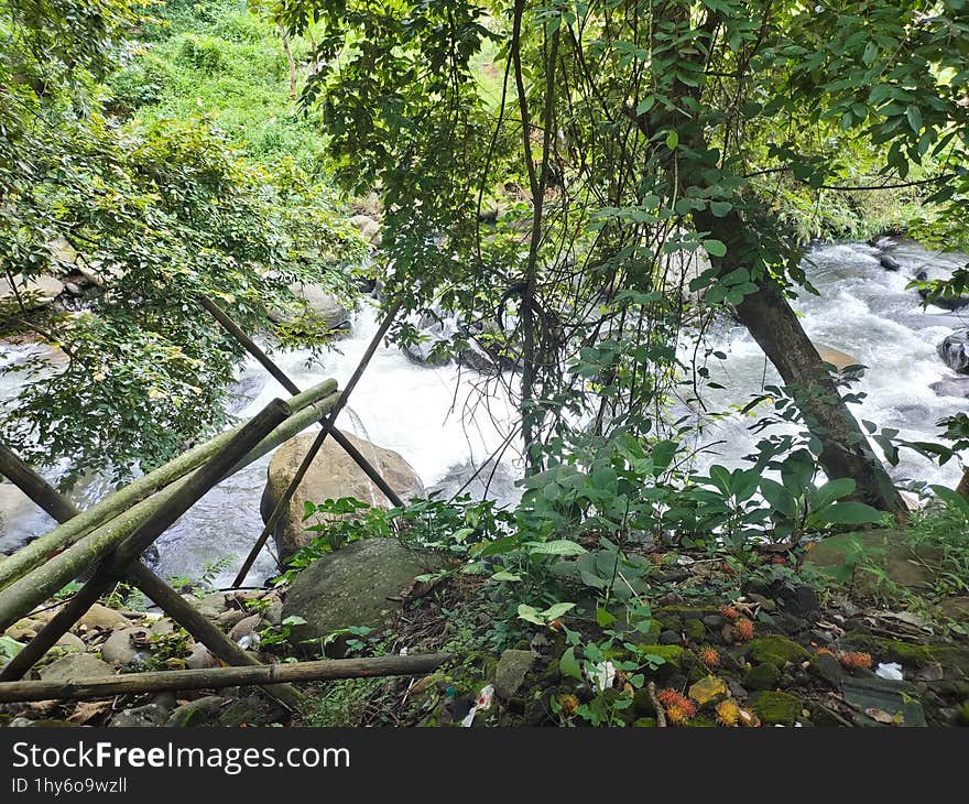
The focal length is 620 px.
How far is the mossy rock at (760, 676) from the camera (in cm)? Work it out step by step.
Endpoints: (744, 677), (781, 676)
Real span ≈ 8.5 cm
Apparent span = √((781 − 744)² + (677 − 676)²) = 37 px
Depth = focal length × real span / apparent span = 620 × 8.5 / 37 = 142.4 cm
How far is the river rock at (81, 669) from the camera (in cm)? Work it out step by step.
Endpoints: (39, 673), (112, 667)
Real span ≈ 32.6 cm
Apparent span = √((112 − 39)² + (673 − 667)²) = 73 px
Depth = focal length × real span / apparent span = 620 × 32.6 / 73 = 276.9 cm
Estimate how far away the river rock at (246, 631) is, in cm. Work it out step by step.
Endpoints: (231, 640), (260, 615)
Real span ≈ 19.6 cm
Apparent span = √((260 − 231)² + (640 − 615)²) = 38 px
Depth = focal length × real span / apparent span = 620 × 19.6 / 38 = 319.8 cm
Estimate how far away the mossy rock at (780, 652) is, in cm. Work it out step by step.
Endpoints: (747, 646), (807, 656)
Real span ≈ 14.9 cm
Apparent span = √((807 − 747)² + (656 − 646)²) = 61 px
Depth = focal length × real span / apparent span = 620 × 14.9 / 61 = 151.4 cm
